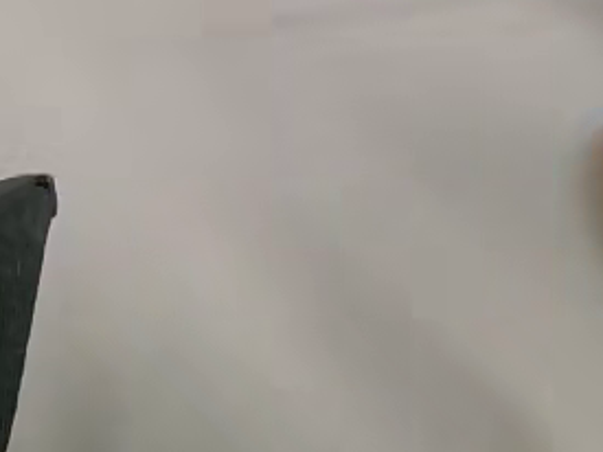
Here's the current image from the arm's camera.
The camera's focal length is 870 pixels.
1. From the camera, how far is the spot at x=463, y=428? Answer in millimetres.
180 millimetres.
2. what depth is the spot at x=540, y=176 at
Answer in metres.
0.253 metres.
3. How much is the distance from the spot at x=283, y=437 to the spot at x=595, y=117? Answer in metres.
0.166 metres.
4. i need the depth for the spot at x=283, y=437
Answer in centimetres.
17.1 centimetres.
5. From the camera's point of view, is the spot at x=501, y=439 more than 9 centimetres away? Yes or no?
Yes.
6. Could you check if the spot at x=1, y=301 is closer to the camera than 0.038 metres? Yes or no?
No.
